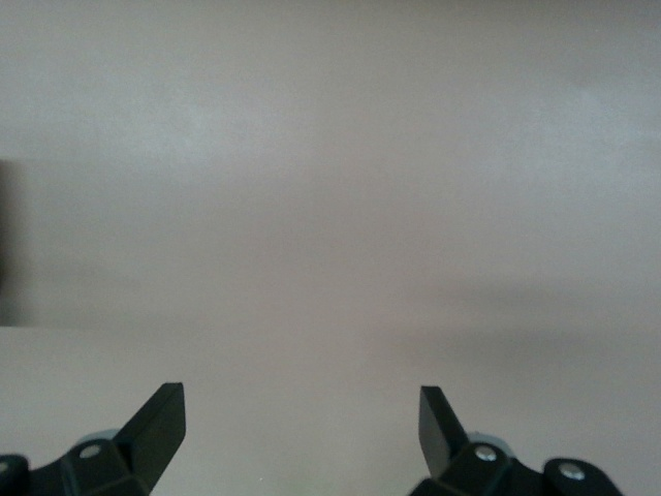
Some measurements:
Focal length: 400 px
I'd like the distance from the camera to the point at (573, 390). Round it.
about 59 centimeters
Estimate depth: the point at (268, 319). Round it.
about 60 centimeters
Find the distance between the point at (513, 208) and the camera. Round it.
about 56 centimeters
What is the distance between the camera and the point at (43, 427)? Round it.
about 64 centimeters
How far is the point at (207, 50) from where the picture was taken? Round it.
about 54 centimeters
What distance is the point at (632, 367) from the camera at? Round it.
about 59 centimeters
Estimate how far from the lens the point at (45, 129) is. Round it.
about 57 centimeters
